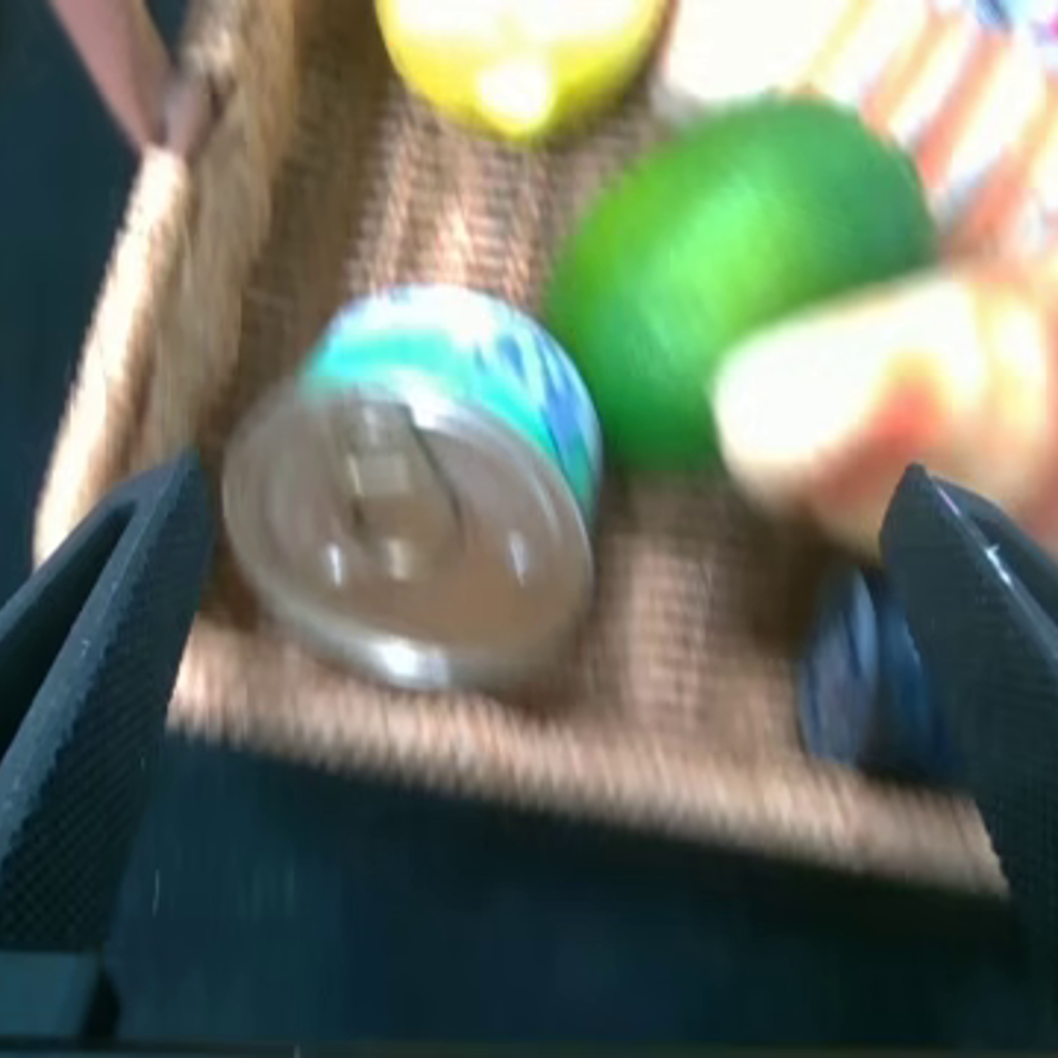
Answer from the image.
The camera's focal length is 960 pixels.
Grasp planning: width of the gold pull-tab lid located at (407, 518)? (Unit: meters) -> around 0.015 metres
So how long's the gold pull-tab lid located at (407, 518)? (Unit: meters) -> around 0.029 metres
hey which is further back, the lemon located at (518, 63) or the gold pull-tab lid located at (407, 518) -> the lemon
